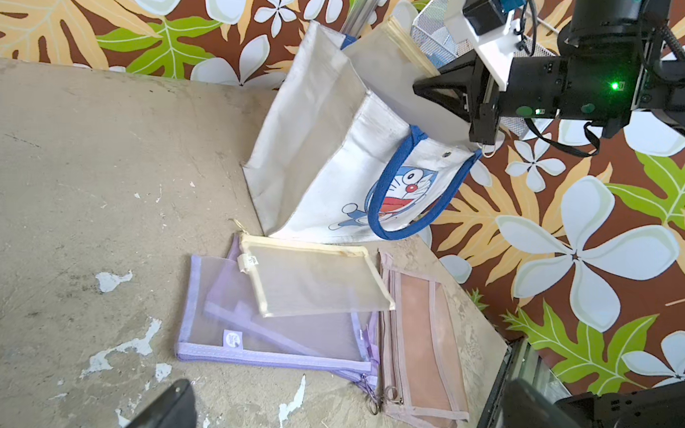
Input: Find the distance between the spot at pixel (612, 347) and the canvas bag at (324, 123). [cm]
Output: Roughly 63.4 centimeters
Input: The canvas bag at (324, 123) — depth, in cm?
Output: Roughly 41.4 centimeters
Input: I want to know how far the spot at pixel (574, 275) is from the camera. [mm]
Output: Roughly 611 millimeters
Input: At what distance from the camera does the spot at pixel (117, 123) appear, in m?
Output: Roughly 0.455 meters
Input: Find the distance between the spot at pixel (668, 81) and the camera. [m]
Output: Roughly 0.259 meters
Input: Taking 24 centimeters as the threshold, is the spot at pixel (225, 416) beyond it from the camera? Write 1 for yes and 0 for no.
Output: 1
